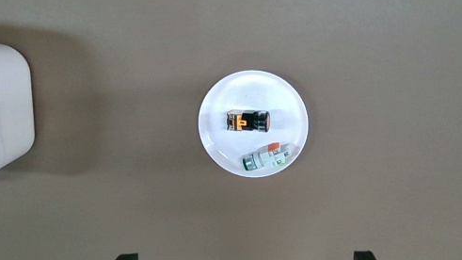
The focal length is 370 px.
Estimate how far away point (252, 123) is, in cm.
59.1
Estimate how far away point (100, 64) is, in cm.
61.5
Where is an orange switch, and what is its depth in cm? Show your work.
Location: (249, 121)
Edge pixels: (227, 121), (269, 121)
Size in pixels = 269 - 227 = 42 px
Physical size: about 7.0 cm
Distance from the camera = focal length * physical size / size in pixels = 370 * 7.0 / 42 = 61.7 cm
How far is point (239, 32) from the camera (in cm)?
59.2
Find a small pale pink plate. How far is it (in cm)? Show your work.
Location: (249, 91)
Edge pixels: (198, 124), (309, 124)
Size in pixels = 309 - 198 = 111 px
Physical size: about 18.7 cm
Distance from the camera = focal length * physical size / size in pixels = 370 * 18.7 / 111 = 62.3 cm
